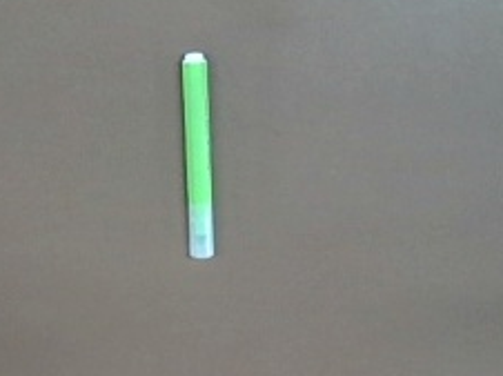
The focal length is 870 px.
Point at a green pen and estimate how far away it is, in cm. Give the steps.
Position in the image: (196, 65)
Edge pixels: (194, 52), (202, 256)
Size in pixels = √((202 − 194)² + (256 − 52)²) = 204 px
Real size ≈ 13.3 cm
Depth = focal length × real size ÷ size in pixels = 870 × 13.3 ÷ 204 = 56.7 cm
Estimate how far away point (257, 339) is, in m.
0.588
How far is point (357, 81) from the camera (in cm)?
55.8
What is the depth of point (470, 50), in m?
0.556
